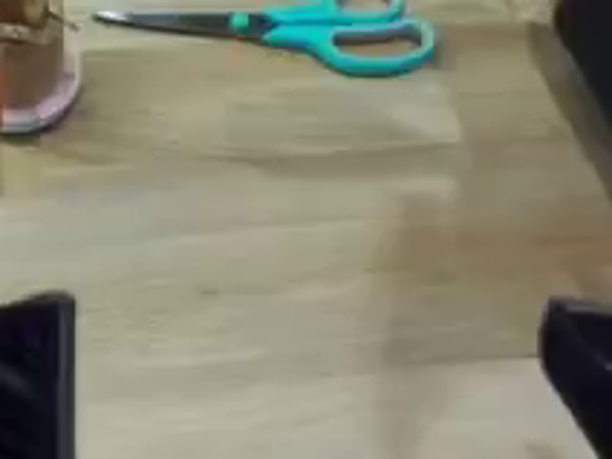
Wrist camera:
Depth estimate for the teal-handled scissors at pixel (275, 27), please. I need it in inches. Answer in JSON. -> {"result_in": 25.8}
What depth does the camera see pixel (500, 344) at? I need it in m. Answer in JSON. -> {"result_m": 0.579}
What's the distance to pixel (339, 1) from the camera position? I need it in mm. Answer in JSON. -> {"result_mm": 681}
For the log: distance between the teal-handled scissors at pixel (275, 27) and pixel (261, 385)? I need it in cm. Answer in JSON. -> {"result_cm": 23.5}
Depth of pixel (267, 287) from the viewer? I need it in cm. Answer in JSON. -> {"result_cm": 56.6}
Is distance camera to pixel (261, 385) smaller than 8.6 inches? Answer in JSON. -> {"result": false}
